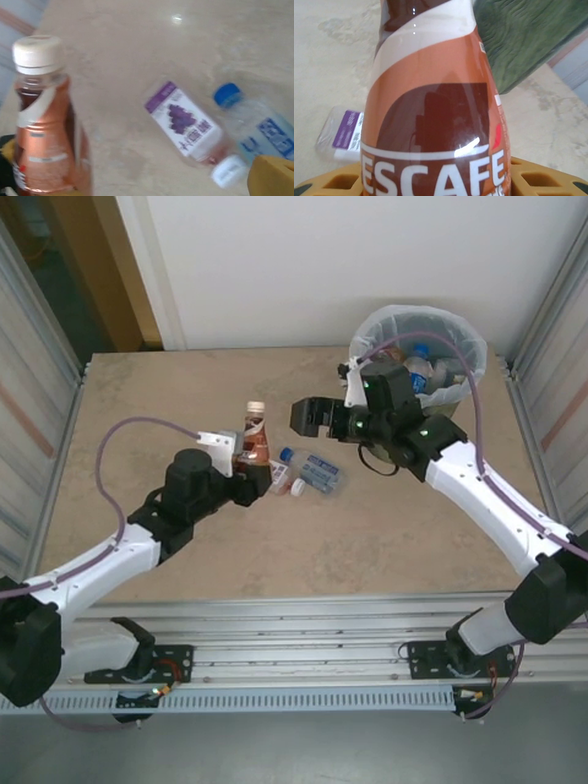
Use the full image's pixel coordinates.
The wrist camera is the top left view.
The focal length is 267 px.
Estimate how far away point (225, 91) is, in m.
0.320
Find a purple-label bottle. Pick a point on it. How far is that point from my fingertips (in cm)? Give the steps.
Where the fingertips would meet: at (117, 167), depth ≈ 9.4 cm
Purple-label bottle: at (188, 127), depth ≈ 33.1 cm
Forward = object depth - fingertip depth = 33.1 - 9.4 = 23.7 cm
Right of the fingertips ≈ 9.0 cm
Down from the fingertips ≈ 3.6 cm
Total distance = √(forward² + right² + down²) = √(23.7² + 9.0² + 3.6²) = 25.6 cm
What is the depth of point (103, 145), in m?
0.446
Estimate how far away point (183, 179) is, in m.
0.351
